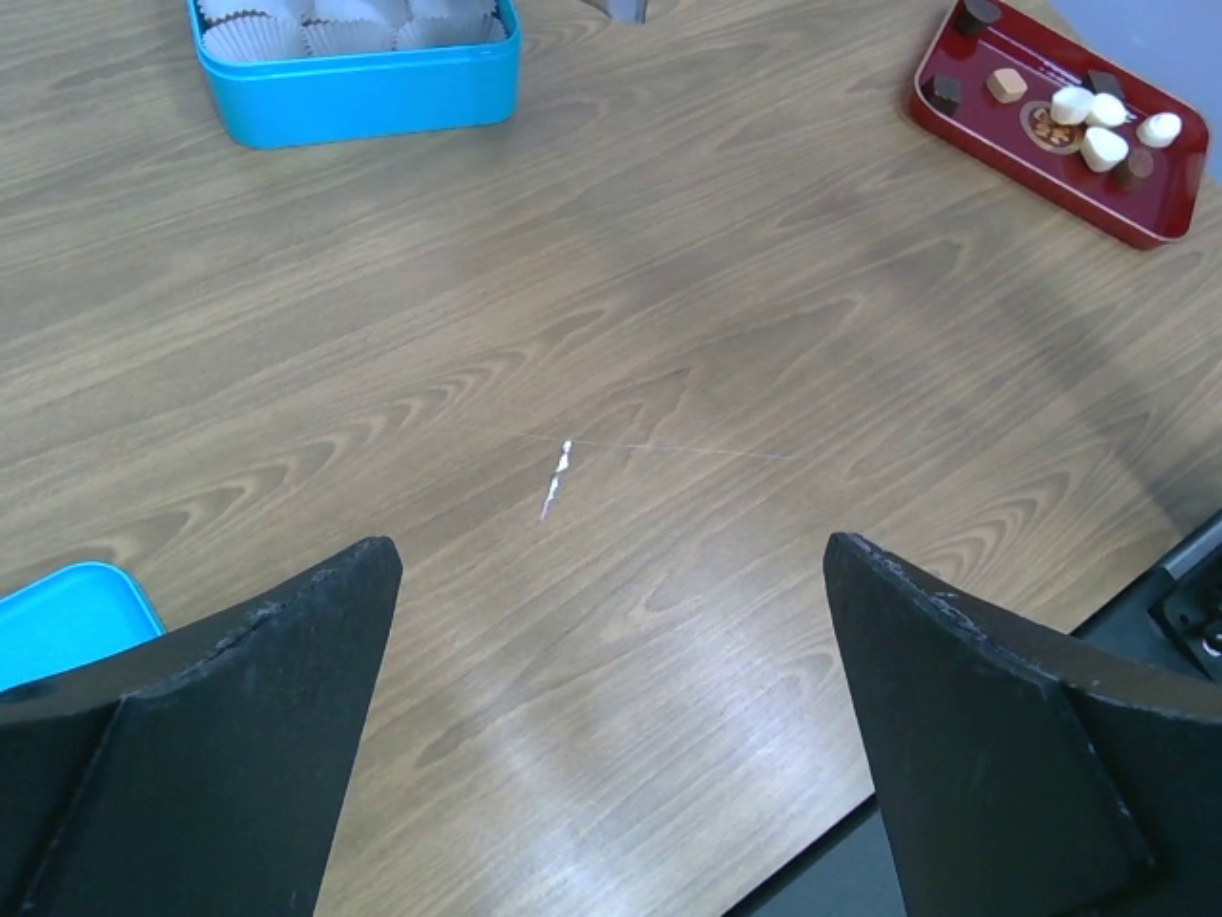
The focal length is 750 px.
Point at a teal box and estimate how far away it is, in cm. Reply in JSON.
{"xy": [312, 100], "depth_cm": 43.8}
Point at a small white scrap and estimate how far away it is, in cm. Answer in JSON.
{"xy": [1159, 128], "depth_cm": 61.3}
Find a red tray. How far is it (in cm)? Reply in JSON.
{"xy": [1007, 138], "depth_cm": 58.8}
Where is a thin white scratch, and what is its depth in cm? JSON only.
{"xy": [562, 467], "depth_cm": 42.3}
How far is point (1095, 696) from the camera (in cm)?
6.8
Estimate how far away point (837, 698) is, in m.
0.406
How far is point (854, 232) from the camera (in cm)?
52.8
